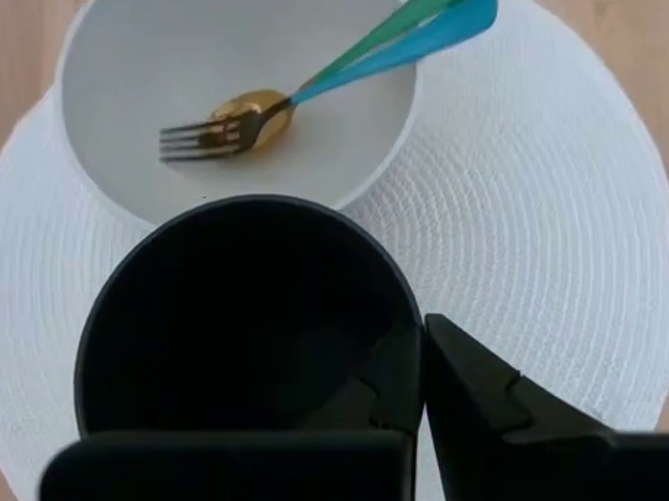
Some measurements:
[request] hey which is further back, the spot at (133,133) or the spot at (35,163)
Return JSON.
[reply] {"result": "spot at (35,163)"}
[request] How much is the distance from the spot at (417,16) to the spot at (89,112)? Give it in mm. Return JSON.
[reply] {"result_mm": 141}
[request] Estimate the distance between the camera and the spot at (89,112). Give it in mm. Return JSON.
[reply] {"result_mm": 207}
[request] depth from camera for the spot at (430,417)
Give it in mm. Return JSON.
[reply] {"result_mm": 91}
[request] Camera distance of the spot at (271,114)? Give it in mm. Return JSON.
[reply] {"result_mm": 223}
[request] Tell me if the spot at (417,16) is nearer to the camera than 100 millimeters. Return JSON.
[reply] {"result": false}
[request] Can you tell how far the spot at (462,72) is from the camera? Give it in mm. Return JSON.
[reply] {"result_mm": 251}
